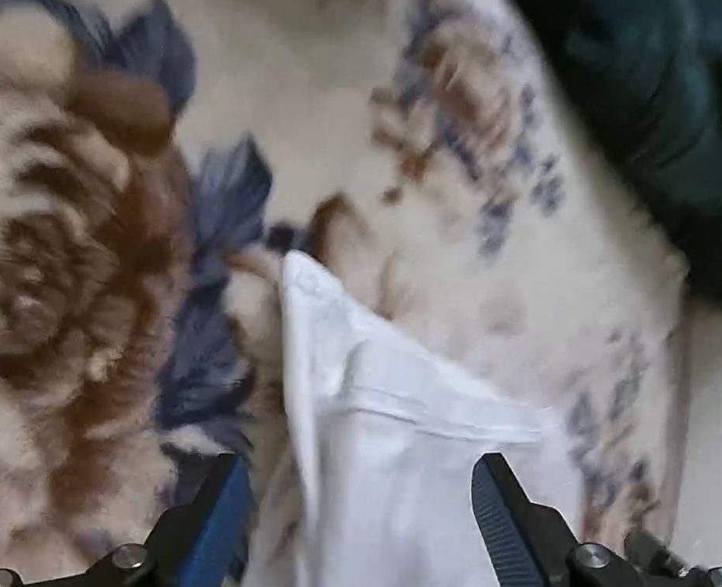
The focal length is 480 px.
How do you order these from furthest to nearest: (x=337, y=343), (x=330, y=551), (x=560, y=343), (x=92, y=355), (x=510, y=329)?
(x=560, y=343) > (x=510, y=329) > (x=337, y=343) > (x=330, y=551) > (x=92, y=355)

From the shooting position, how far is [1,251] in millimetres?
112

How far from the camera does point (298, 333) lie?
0.167m

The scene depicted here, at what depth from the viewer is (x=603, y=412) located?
36.8cm

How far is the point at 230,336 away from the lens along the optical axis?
0.526 feet

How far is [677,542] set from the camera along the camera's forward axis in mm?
604

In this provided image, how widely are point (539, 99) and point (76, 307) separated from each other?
36.8 cm

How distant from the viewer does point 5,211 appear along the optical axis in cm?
11.4

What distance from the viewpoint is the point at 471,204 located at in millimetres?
265

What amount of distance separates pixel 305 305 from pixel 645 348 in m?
0.458

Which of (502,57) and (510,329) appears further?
(502,57)

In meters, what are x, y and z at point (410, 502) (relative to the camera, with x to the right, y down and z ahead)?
(0.021, 0.085, 0.180)

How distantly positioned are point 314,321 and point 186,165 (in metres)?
0.074

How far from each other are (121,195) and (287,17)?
0.123m

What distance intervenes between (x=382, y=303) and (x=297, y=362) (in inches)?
2.32

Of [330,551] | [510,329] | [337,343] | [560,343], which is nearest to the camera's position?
[330,551]

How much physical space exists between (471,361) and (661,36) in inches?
15.57

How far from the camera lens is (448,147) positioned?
25.9 cm

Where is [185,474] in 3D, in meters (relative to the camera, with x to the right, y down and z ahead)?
(-0.058, 0.059, 0.141)

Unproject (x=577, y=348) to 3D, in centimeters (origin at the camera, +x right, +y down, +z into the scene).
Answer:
(16.7, 4.0, 33.9)

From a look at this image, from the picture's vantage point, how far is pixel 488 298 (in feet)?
0.865

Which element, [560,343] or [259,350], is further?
[560,343]

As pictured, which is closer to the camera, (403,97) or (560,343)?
(403,97)
